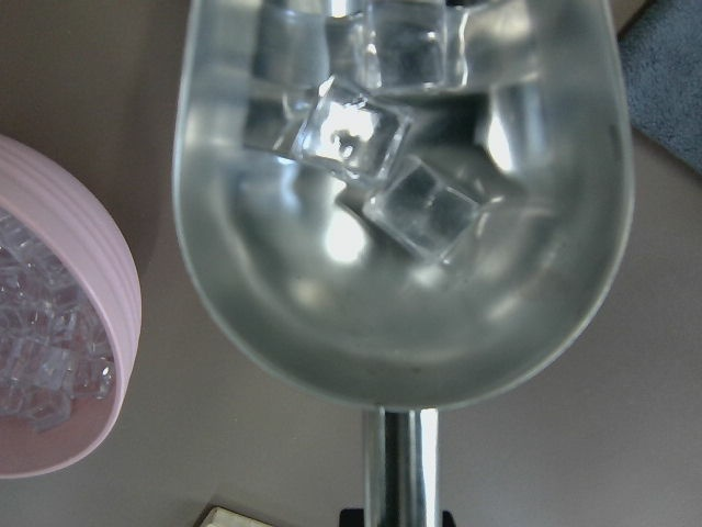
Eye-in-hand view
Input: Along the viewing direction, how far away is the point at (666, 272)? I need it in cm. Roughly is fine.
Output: ~30 centimetres
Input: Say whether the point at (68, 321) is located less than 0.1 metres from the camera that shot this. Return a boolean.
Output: false
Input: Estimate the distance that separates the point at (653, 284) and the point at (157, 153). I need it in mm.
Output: ~301 millimetres
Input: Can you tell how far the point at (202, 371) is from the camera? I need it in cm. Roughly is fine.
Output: ~36 centimetres
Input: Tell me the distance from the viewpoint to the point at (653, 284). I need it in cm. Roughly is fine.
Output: ~31 centimetres
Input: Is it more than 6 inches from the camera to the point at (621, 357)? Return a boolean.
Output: true
